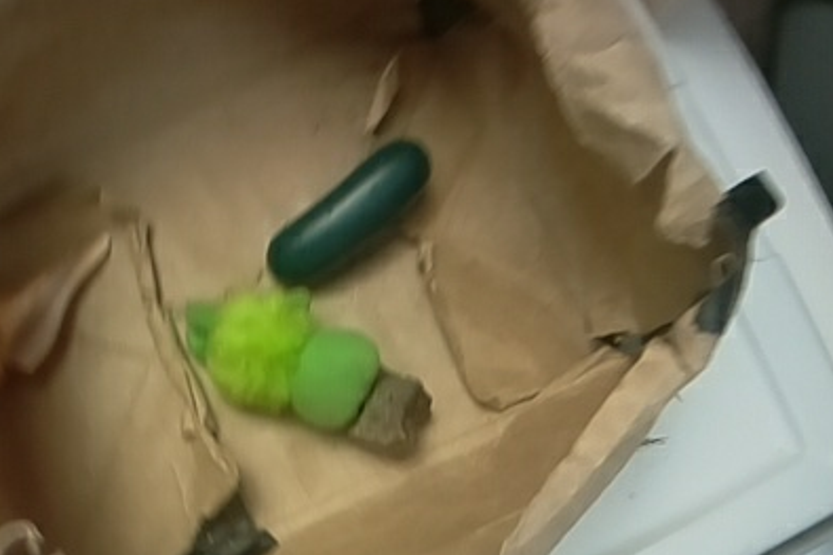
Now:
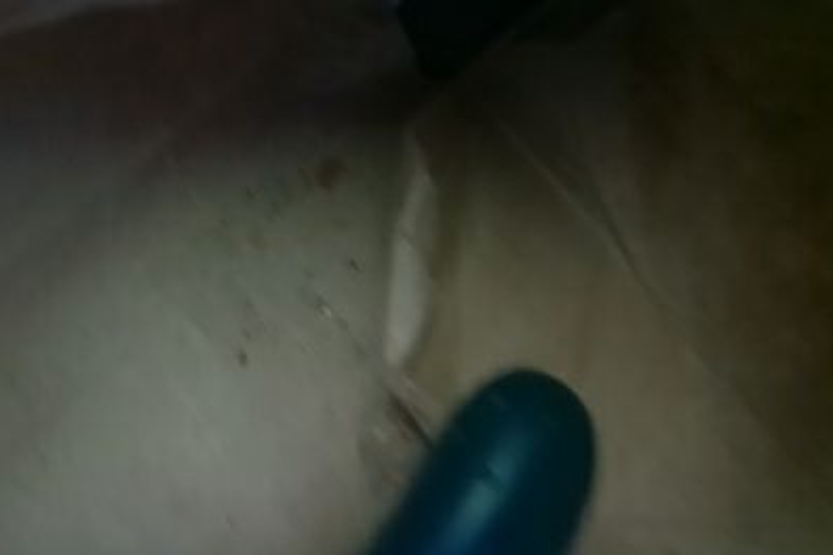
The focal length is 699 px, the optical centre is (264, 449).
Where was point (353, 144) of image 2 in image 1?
[386, 58]
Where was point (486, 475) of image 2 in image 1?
[383, 171]
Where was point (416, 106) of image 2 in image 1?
[416, 48]
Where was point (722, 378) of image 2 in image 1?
[523, 194]
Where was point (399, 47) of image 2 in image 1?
[415, 23]
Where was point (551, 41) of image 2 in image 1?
[473, 30]
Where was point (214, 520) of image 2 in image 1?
[285, 190]
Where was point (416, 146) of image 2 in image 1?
[411, 65]
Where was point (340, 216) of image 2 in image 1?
[372, 86]
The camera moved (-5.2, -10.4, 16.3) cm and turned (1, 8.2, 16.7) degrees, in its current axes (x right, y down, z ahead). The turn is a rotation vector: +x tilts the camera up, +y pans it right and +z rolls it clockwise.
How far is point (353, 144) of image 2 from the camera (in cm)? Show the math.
Same point in image 1: (386, 58)
Lens distortion: too large to triangulate
Depth by eye ≈ 11.8 cm
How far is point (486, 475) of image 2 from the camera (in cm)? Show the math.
Same point in image 1: (383, 171)
Lens distortion: small
Without the rotation = (383, 171) rotated by (-1, -8.2, -16.7) degrees = (201, 179)
Shift in y = 179 − 475 = -296 px
Pixels from centre = 179 − 449 = -270 px
Depth = (focal length × move down − pixels from centre × move ahead) / shift = (699 × (-10.4) − (-270) × 16.3) / (-296) = (-7269.6 − (-4401)) / (-296) = -2868.6 / (-296) = 9.7 cm
